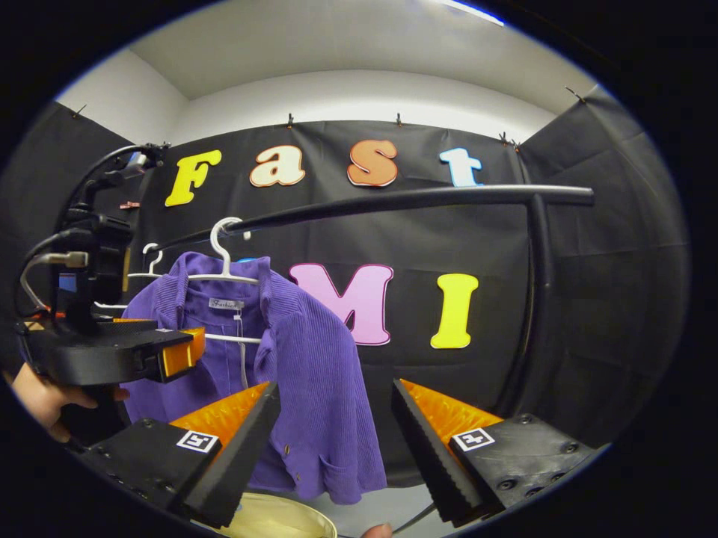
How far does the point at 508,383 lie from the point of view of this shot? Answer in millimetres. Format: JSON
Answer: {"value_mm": 739}
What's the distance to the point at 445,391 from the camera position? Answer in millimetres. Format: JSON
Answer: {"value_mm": 750}
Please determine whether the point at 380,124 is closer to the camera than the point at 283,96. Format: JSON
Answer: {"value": true}
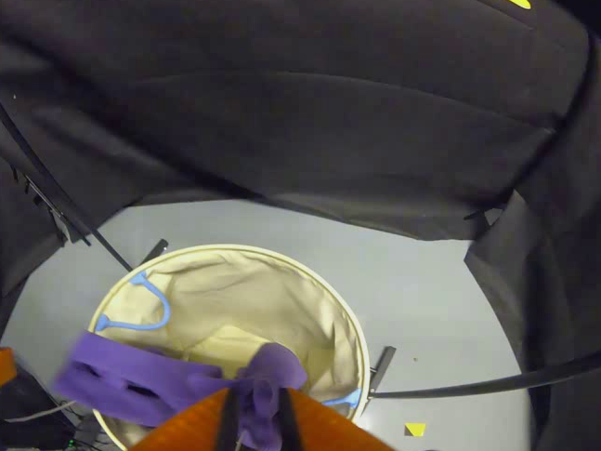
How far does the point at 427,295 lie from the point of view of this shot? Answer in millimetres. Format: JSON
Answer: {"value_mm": 947}
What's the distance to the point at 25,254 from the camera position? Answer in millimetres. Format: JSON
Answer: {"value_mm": 782}
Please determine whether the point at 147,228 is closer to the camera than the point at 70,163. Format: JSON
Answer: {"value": false}
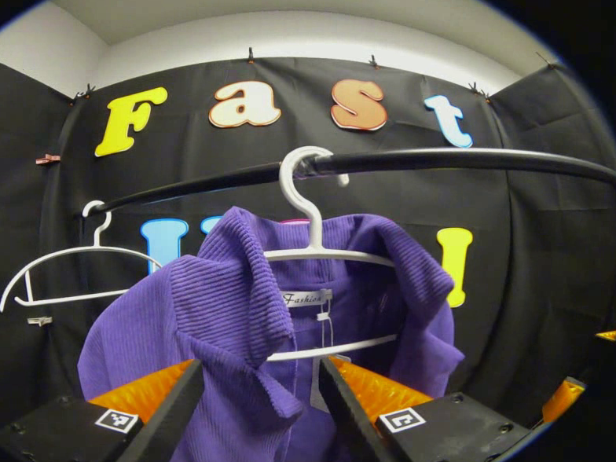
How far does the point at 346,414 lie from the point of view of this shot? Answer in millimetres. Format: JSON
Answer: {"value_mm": 84}
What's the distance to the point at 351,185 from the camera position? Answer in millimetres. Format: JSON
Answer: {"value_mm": 741}
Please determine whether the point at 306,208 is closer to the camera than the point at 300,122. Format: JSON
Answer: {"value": true}
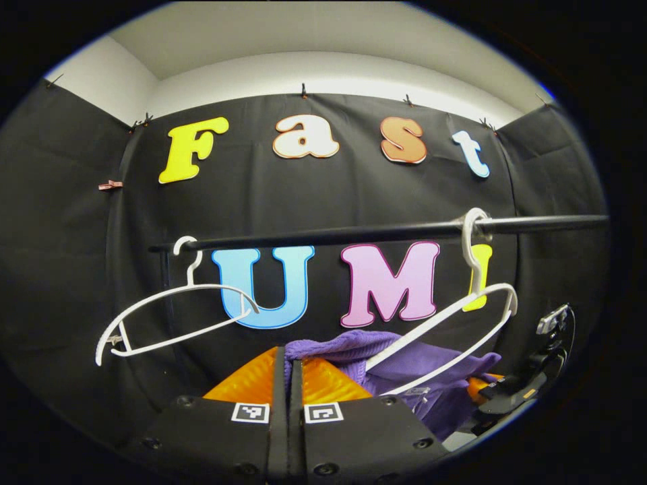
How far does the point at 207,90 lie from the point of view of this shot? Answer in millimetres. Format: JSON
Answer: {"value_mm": 727}
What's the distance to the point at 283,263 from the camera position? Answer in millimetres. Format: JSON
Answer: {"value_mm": 656}
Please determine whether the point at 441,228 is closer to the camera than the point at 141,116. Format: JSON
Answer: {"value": true}
